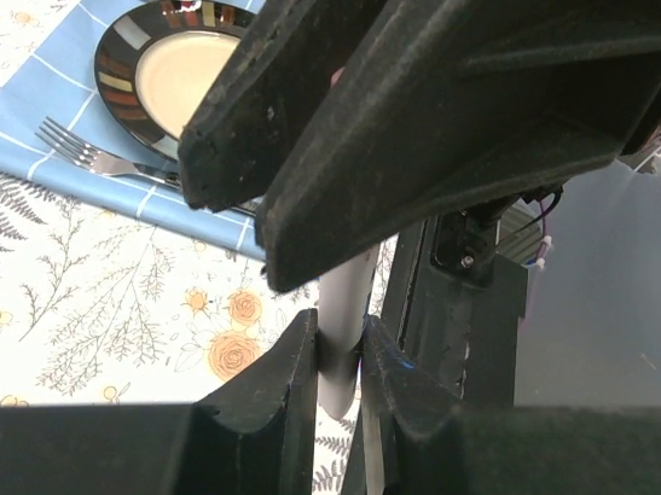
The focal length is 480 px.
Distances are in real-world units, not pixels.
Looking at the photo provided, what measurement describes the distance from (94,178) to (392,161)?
1.253ft

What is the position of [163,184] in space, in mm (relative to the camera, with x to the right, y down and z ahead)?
(-141, -53, 405)

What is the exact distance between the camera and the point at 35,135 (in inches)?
15.33

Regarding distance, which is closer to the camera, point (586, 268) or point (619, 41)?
point (619, 41)

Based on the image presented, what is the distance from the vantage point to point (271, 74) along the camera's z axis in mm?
65

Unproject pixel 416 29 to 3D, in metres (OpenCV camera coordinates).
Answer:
(0.010, -0.025, 0.056)

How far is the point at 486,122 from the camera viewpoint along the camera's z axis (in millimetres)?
76

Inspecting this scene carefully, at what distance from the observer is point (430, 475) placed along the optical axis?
0.04 m

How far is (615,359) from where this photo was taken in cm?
50.0

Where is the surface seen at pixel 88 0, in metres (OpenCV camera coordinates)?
(-0.236, -0.241, 0.473)

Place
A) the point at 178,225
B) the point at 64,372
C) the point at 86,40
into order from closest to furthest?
the point at 64,372
the point at 178,225
the point at 86,40

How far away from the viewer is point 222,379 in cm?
35.2

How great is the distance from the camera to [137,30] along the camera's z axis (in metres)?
0.46

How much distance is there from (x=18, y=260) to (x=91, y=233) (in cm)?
5.2

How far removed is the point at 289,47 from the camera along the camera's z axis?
0.07m

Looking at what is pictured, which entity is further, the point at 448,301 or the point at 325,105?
the point at 448,301

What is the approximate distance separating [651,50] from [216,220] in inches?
14.21

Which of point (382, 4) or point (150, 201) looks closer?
point (382, 4)

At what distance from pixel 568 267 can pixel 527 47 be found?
1.776ft

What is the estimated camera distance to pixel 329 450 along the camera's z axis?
0.35 metres

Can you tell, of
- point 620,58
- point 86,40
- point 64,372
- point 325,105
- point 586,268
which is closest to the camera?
point 325,105

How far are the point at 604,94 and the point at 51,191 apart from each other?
395 millimetres

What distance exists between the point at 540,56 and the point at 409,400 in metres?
0.06
